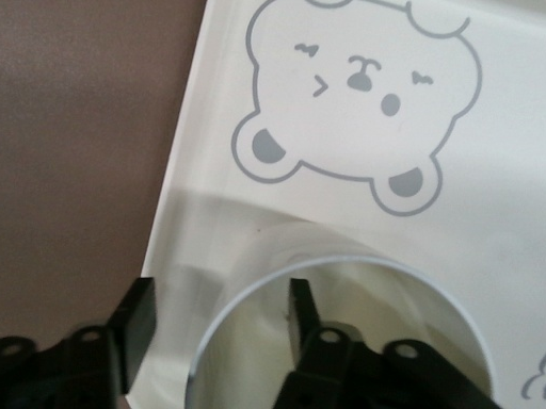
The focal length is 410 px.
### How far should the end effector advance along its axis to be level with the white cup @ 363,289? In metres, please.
That'd be 0.011 m.

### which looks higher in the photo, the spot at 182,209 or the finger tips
The spot at 182,209 is higher in the photo.

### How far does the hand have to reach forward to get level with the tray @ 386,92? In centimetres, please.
Estimated 2.2 cm.

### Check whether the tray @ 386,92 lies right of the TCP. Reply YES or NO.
YES

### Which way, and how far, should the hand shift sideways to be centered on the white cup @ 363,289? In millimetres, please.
Maybe 60 mm right.

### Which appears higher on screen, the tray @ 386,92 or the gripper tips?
The tray @ 386,92 is higher in the frame.

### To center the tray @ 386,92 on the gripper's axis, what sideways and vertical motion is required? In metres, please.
The gripper should go 0.071 m right and 0.089 m up.

